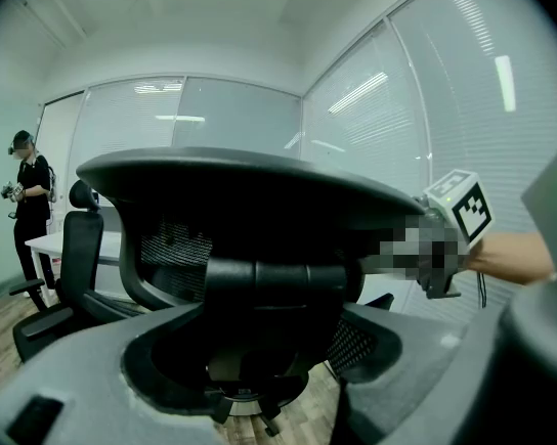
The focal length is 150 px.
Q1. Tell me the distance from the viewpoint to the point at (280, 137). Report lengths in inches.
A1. Estimated at 58.2 in.

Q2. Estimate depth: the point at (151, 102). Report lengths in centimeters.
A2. It's 98.0 cm away.

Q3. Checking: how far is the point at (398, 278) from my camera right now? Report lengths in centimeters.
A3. 58.8 cm, roughly.

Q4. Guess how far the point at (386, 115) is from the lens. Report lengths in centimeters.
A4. Roughly 65.0 cm from the viewpoint.

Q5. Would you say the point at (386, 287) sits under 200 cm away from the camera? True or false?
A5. True

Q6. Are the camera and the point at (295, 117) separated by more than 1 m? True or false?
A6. True

